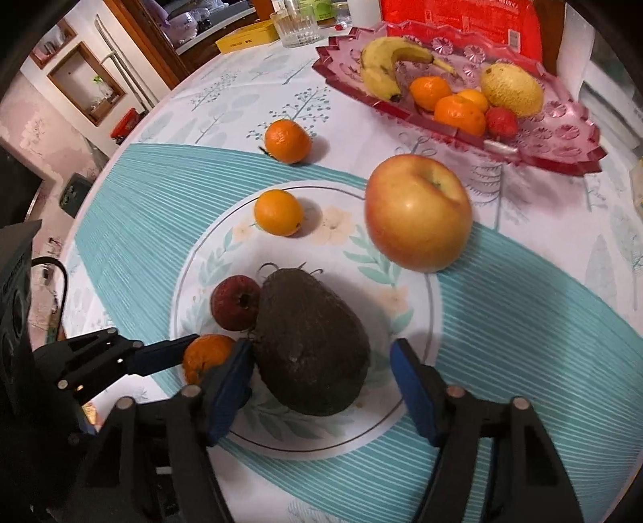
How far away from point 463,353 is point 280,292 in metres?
0.115

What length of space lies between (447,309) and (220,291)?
0.139 m

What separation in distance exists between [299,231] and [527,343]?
18.2 cm

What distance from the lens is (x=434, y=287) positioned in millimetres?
144

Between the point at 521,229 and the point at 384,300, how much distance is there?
0.124 meters

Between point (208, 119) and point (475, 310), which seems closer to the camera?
point (475, 310)

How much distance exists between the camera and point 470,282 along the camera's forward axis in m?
0.139

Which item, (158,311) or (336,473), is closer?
(336,473)

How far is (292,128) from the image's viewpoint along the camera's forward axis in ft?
0.543

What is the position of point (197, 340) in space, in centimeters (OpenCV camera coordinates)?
(-7.6, 3.9, 13.3)

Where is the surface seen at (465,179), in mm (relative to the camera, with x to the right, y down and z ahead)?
(114, -77, 160)

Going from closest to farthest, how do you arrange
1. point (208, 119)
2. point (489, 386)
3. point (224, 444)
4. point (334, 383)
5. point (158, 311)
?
point (334, 383) < point (489, 386) < point (224, 444) < point (158, 311) < point (208, 119)

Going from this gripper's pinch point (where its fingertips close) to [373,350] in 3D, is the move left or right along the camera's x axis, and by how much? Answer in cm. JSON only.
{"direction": "right", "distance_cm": 2.9}

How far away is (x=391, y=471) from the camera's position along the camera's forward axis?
0.372ft

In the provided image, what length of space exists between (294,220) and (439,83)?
189 mm

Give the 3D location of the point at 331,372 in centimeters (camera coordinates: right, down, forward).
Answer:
(0.4, 3.9, 9.6)

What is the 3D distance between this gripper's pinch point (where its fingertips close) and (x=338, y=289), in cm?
4.0

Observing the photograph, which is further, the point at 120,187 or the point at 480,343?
the point at 120,187

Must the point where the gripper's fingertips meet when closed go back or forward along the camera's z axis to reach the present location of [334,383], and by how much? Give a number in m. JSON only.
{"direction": "back", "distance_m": 0.033}

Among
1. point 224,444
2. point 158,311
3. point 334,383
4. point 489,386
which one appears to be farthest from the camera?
point 158,311

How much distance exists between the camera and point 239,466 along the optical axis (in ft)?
0.431

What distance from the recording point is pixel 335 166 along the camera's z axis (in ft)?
0.616

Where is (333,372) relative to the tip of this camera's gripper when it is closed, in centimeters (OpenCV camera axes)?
(0.3, 0.3, -3.3)

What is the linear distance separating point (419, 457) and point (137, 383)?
0.800 ft

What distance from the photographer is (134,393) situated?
6.55 inches

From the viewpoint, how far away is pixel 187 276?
0.187 meters

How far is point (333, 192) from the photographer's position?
0.590 ft
